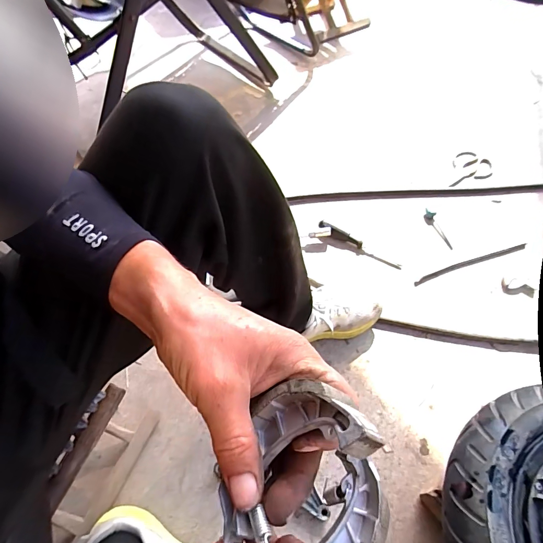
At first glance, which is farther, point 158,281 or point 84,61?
point 84,61

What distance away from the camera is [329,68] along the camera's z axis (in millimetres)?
1411

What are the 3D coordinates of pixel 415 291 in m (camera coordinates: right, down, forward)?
(0.307, 0.043, 0.744)

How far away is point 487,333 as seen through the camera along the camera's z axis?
685 mm

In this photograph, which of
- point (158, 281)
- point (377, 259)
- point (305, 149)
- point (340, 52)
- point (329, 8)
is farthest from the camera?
point (305, 149)

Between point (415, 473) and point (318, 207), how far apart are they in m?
0.604

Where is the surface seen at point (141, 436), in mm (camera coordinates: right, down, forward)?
(-223, 282, 598)

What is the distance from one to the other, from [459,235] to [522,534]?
24.15 inches

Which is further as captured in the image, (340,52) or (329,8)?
(329,8)

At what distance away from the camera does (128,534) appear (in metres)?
0.468

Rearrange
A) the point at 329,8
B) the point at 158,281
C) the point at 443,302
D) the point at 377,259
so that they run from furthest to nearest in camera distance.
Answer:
the point at 329,8 > the point at 377,259 > the point at 443,302 > the point at 158,281

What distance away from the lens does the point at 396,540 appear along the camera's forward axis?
1.715ft

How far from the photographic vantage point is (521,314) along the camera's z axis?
2.354 feet

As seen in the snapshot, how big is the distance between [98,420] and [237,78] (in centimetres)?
113.5

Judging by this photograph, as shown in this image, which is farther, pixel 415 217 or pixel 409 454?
pixel 415 217

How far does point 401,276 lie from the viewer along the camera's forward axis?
0.769 m

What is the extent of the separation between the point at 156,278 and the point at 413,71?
5.453 feet

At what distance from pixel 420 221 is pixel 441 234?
0.059 m

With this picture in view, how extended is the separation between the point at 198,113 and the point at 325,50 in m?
1.367

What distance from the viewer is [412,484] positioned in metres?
0.556

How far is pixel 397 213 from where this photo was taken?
87.1 cm

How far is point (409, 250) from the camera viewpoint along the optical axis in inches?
31.75

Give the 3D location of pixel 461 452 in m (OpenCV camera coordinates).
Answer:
(0.242, 0.231, 0.444)
